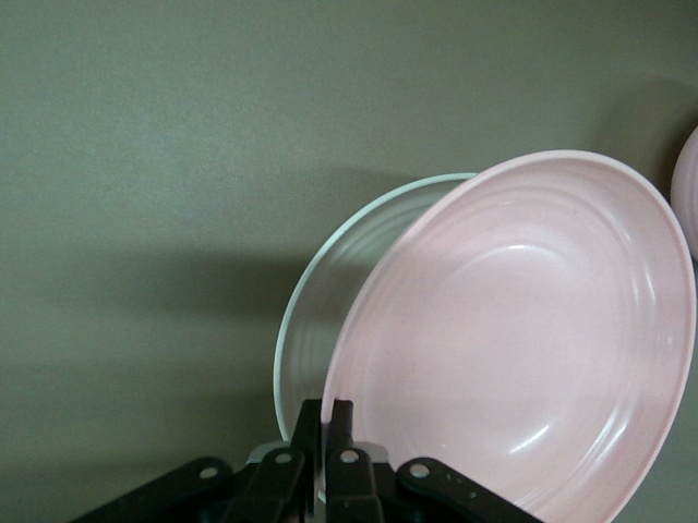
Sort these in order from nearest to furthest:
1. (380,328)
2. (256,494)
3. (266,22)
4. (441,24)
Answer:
1. (256,494)
2. (380,328)
3. (266,22)
4. (441,24)

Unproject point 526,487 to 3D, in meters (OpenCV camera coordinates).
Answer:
(0.082, 0.105, 0.198)

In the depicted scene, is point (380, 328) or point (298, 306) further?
point (298, 306)

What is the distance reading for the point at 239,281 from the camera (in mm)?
214

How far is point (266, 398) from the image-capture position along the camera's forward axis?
0.736 ft

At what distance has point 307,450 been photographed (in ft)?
0.417

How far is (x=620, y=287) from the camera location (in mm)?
185

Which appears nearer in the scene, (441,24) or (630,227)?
(630,227)

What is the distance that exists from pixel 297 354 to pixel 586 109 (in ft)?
0.727

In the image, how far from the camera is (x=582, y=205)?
0.163 m

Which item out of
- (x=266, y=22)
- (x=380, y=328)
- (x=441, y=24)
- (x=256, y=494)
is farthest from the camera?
(x=441, y=24)

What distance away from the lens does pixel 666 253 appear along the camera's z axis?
0.176 metres

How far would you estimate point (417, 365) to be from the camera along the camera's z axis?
168 millimetres

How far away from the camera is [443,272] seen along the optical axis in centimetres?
15.9

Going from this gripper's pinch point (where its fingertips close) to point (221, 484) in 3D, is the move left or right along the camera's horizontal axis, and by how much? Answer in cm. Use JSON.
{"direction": "left", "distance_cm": 2.3}

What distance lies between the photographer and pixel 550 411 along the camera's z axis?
0.195m

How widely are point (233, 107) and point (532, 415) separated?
0.202 meters

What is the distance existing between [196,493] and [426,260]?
100 millimetres

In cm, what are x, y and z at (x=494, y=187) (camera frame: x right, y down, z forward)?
(4.9, -2.7, 14.6)

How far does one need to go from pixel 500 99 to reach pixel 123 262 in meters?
0.216

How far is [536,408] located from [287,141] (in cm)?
17.4

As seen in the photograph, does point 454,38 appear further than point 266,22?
Yes

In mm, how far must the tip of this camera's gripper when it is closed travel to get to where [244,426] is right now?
78

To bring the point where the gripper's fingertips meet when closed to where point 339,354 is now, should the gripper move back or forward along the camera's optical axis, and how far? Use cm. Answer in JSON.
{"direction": "back", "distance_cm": 2.8}

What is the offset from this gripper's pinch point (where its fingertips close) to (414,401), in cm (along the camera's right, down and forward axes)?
(3.6, -0.7, 0.7)

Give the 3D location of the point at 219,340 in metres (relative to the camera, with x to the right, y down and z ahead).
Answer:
(-0.068, 0.038, 0.215)

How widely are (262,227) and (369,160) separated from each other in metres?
0.066
